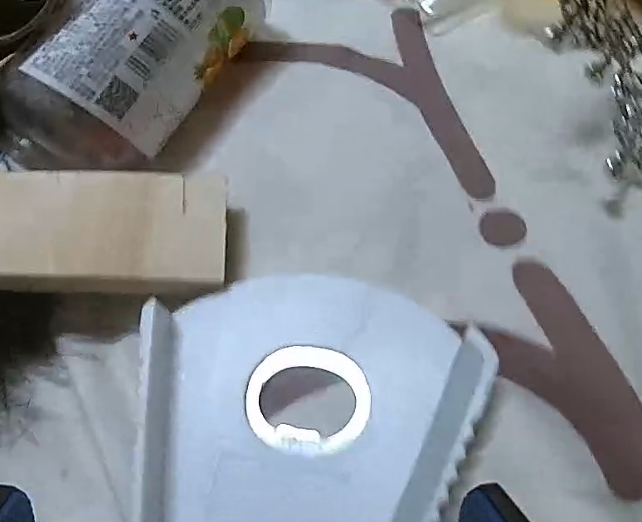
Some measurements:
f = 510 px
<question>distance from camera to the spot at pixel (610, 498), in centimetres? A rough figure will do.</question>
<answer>That's 10 centimetres.</answer>
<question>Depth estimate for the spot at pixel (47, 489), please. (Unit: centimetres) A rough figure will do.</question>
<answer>Close to 12 centimetres.</answer>
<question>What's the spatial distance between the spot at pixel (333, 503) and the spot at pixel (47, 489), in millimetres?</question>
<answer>It's about 86 millimetres.</answer>
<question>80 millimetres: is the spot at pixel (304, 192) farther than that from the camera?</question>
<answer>yes</answer>
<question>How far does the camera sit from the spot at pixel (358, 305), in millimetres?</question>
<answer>About 132 millimetres.</answer>
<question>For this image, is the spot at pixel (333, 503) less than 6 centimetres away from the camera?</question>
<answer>no</answer>
